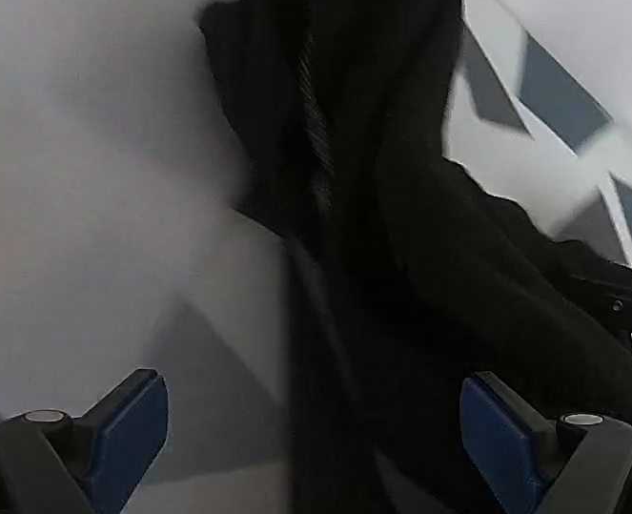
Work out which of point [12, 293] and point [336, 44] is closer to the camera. Point [12, 293]
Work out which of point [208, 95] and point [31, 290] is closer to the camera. Point [31, 290]
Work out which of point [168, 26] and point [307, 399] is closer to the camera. Point [307, 399]
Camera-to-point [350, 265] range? About 261 millimeters
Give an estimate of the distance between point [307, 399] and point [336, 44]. About 135 millimeters
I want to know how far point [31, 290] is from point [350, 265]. About 114 millimeters
